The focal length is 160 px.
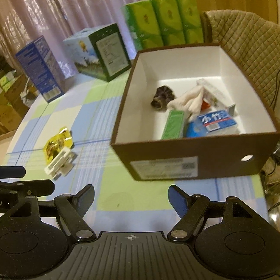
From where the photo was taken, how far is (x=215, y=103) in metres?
0.34

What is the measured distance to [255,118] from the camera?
0.787 feet

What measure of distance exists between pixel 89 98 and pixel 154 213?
0.44 meters

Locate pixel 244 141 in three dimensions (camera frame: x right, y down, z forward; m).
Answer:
(0.136, 0.001, 0.178)

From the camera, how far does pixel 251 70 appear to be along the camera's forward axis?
1.827 feet

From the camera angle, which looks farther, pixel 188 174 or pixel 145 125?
pixel 145 125

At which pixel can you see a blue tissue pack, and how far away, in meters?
(212, 124), 0.290 meters

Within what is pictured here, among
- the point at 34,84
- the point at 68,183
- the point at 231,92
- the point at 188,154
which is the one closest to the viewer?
the point at 188,154

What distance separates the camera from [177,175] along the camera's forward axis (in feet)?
0.87

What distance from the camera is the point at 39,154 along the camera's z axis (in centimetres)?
42.6

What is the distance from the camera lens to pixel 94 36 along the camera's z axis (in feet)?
1.43

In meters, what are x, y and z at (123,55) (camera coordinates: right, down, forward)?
(-0.057, -0.319, 0.549)

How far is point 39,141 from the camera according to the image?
468 mm

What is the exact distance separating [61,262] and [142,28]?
539 millimetres

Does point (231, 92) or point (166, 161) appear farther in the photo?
point (231, 92)

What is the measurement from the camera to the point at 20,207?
0.06 metres

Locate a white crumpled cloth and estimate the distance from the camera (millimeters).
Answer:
[190, 100], 325 millimeters

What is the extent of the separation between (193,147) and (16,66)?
2.01m

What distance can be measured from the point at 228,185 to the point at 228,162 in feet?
0.19

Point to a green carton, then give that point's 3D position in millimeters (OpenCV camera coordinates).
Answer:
(174, 124), at (63, -30, 293)

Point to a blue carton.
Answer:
[40,69]
